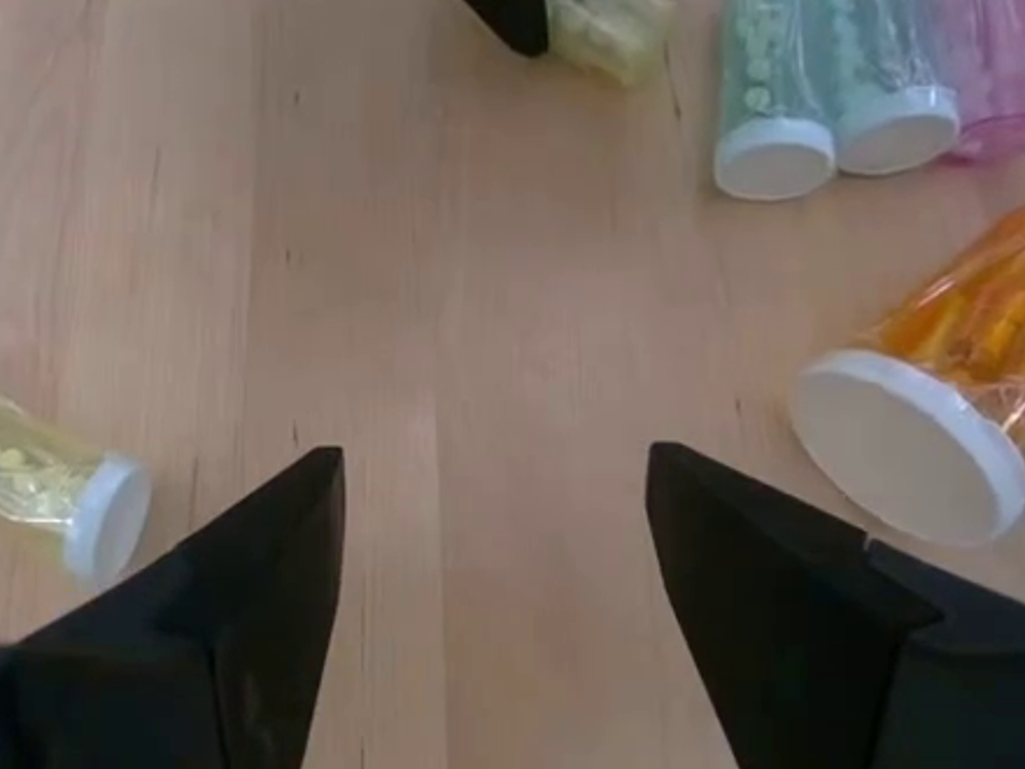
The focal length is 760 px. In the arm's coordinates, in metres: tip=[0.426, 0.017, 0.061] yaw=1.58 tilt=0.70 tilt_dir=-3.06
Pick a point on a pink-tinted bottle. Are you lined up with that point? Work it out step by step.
Pink-tinted bottle: at (995, 40)
Where the gripper would land if it went straight down: (499, 534)
Gap right in the picture ≈ 0.122 m
Gap up in the picture ≈ 0.112 m
Picture right, in the arm's axes = (cos(yaw), sin(yaw)) = (cos(1.58), sin(1.58)) = (-0.009, 1.000)
Picture up, in the arm's axes = (-sin(yaw), cos(yaw)) = (-1.000, -0.009)
Move = gap right × picture right + gap up × picture up = 0.122 × (-0.009, 1.000) + 0.112 × (-1.000, -0.009) = (-0.113, 0.121) m
Target = tip + move = (0.426, 0.017) + (-0.113, 0.121) = (0.313, 0.138) m
Length of the move = √((-0.113)² + 0.121²) = 0.166 m
Lined up (within 0.02 m)? 0.166 ≥ 0.02, so no
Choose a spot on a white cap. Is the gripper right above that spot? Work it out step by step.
White cap: at (914, 448)
Where the gripper would land if it went straight down: (499, 534)
Gap right in the picture ≈ 0.080 m
Gap up in the picture ≈ 0.012 m
Picture right, in the arm's axes = (cos(yaw), sin(yaw)) = (cos(1.58), sin(1.58)) = (-0.009, 1.000)
Picture up, in the arm's axes = (-sin(yaw), cos(yaw)) = (-1.000, -0.009)
Move = gap right × picture right + gap up × picture up = 0.080 × (-0.009, 1.000) + 0.012 × (-1.000, -0.009) = (-0.013, 0.080) m
Target = tip + move = (0.426, 0.017) + (-0.013, 0.080) = (0.413, 0.097) m
Length of the move = √((-0.013)² + 0.080²) = 0.081 m
Lined up (within 0.02 m)? 0.081 ≥ 0.02, so no
